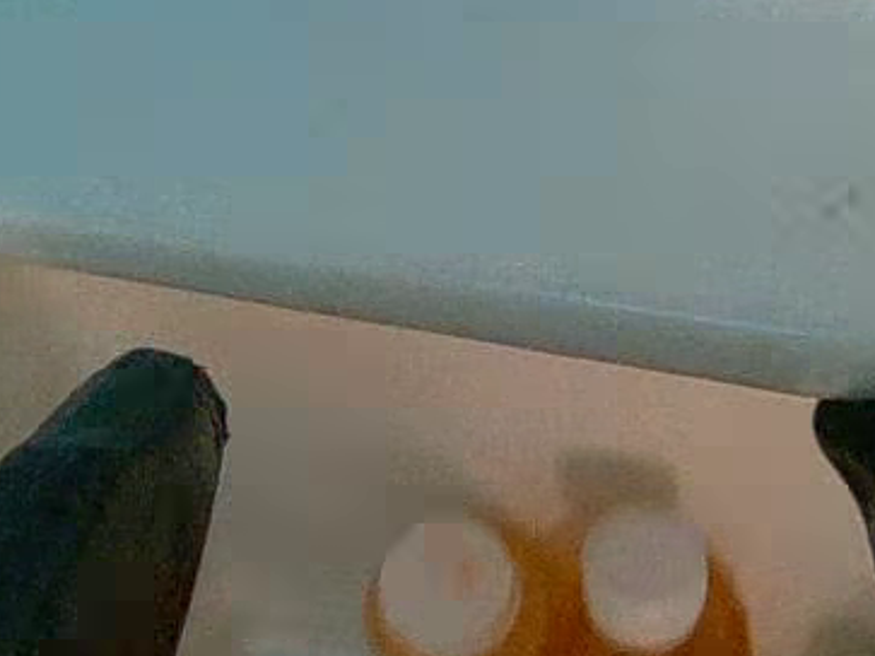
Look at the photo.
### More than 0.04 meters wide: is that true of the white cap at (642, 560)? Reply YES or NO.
NO

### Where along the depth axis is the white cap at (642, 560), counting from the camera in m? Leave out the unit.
0.213

